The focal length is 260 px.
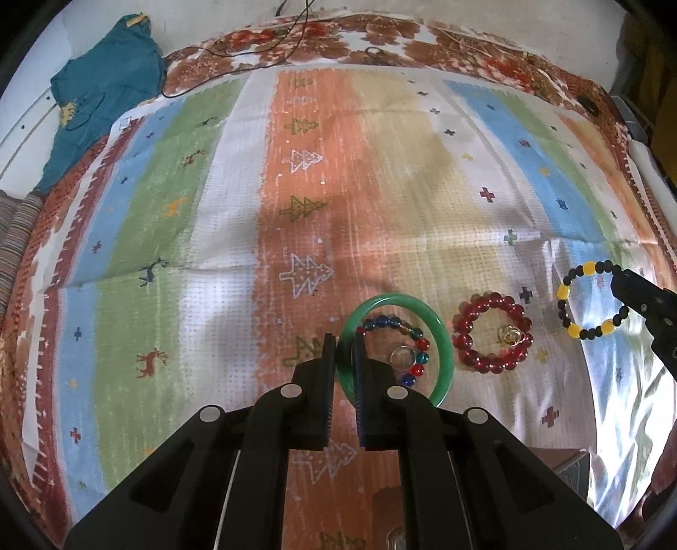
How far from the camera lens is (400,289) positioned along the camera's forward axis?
197 millimetres

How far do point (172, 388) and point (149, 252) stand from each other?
0.437ft

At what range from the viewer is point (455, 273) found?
0.200 meters

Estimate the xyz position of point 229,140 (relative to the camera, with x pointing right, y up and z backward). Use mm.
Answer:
(-141, 171, -267)

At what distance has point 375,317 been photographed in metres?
0.189

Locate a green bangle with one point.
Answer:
[439,338]

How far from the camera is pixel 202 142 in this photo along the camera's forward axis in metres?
0.269

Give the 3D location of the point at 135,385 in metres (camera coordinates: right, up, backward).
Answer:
(-0.174, -0.089, -0.153)

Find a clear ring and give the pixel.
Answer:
(402, 356)

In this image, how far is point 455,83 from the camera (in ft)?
1.215

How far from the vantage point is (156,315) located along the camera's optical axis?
6.99 inches

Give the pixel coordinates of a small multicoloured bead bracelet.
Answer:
[416, 338]

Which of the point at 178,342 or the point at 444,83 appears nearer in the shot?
the point at 178,342

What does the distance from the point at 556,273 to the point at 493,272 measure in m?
0.084

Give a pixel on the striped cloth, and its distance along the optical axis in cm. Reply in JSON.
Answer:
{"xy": [211, 237], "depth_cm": 20.9}

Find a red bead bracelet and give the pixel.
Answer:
[491, 334]

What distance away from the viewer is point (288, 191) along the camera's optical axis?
0.234 meters

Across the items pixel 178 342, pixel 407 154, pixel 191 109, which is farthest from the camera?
pixel 191 109

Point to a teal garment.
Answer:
(105, 92)

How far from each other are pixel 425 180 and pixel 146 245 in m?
0.290

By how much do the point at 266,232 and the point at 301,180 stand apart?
0.067m

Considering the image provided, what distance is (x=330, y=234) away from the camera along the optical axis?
8.44 inches

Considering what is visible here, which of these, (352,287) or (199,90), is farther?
(199,90)
